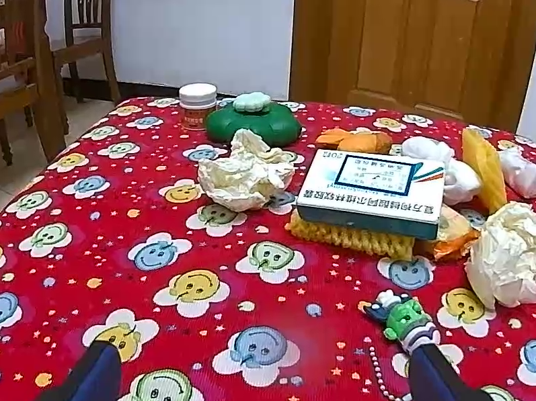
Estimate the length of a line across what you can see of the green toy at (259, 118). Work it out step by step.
Actual span ~ 9.1 cm
Edges: (208, 114), (298, 122)
Apparent span = sqrt((298 - 208)**2 + (122 - 114)**2) = 90 px
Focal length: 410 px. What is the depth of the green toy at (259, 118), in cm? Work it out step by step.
Depth = focal length * actual span / apparent span = 410 * 9.1 / 90 = 41.5 cm
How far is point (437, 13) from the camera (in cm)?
146.1
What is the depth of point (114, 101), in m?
2.080
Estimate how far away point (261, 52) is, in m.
1.700
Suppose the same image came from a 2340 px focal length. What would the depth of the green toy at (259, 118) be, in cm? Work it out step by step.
Depth = focal length * actual span / apparent span = 2340 * 9.1 / 90 = 236.6 cm
